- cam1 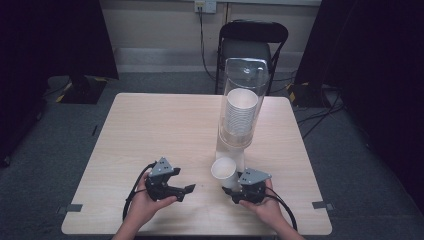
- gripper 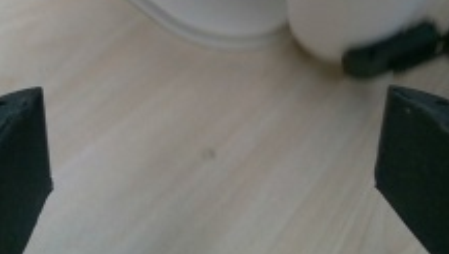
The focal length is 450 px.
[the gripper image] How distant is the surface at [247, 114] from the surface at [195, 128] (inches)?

1

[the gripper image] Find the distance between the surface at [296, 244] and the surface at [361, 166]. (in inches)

2

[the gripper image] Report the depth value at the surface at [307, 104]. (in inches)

9

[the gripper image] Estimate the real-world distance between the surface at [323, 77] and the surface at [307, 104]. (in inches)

1

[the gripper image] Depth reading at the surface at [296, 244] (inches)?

7

